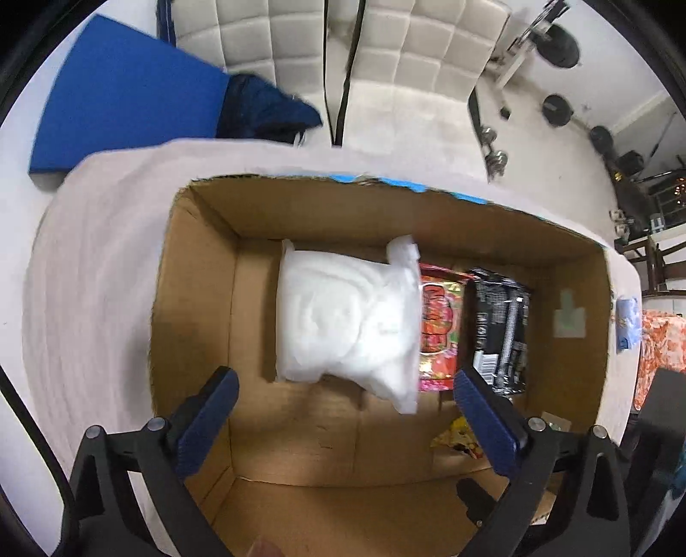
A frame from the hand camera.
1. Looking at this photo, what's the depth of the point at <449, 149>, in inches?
24.3 in
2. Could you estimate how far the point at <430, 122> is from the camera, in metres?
0.630 m
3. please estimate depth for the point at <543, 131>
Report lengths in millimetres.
1258 mm
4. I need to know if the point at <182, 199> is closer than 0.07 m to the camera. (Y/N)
N
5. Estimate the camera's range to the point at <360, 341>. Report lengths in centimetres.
16.0 cm
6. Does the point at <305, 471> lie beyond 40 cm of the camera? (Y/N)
N
